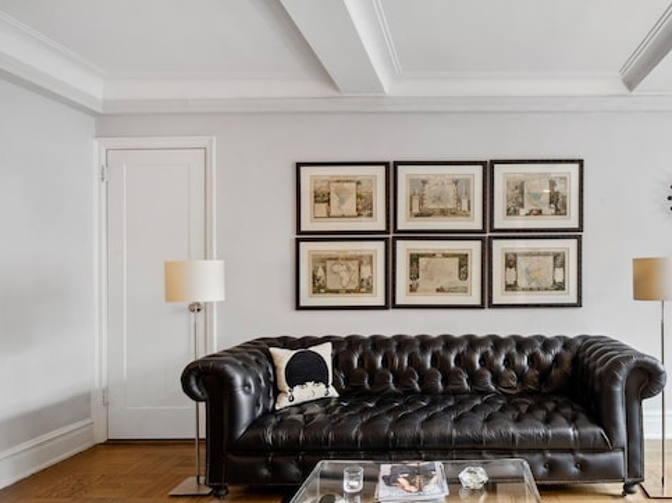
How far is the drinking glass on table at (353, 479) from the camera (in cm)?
247.9
